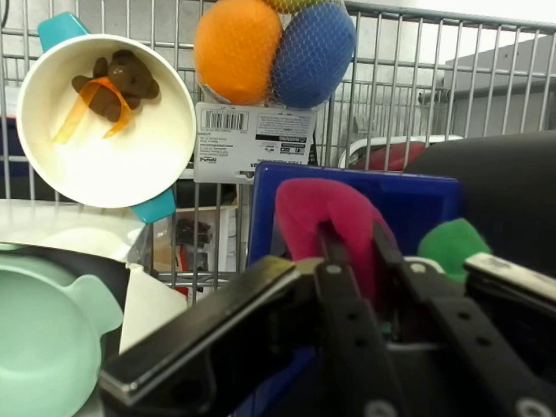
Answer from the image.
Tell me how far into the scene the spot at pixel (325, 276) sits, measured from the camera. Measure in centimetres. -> 11.8 cm
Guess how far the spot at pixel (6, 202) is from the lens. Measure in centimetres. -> 34.8 cm
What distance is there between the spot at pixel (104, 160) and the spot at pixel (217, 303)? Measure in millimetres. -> 280 mm
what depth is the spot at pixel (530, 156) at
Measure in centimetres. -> 25.1 cm
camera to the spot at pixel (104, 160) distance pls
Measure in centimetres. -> 35.1 cm
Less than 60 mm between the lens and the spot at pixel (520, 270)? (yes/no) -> No
